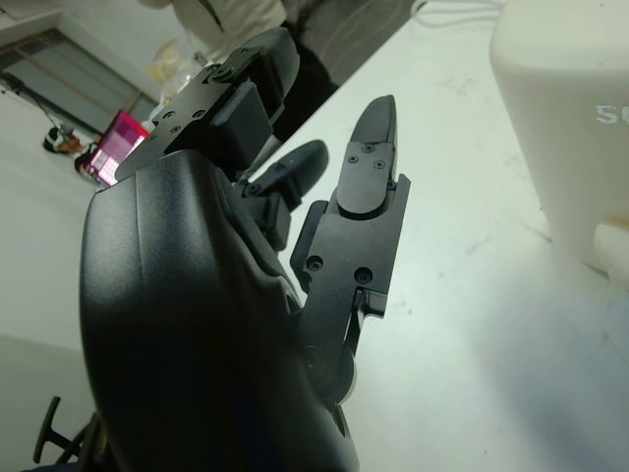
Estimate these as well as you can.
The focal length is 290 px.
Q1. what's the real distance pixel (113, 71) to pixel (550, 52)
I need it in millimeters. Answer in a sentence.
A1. A straight line from pixel (113, 71) to pixel (550, 52) would be 4241 millimeters long.

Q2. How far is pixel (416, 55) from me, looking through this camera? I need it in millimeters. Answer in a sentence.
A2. The camera is separated from pixel (416, 55) by 402 millimeters.

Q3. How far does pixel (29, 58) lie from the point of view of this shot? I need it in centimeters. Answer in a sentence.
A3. Seen from the camera, pixel (29, 58) lies at a depth of 259.0 centimeters.

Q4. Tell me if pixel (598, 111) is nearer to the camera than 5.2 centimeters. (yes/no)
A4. no

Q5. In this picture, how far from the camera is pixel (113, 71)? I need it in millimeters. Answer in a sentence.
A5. In this image, the depth of pixel (113, 71) is roughly 3252 millimeters.

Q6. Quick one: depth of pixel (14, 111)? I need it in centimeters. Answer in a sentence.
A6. The camera is separated from pixel (14, 111) by 200.6 centimeters.

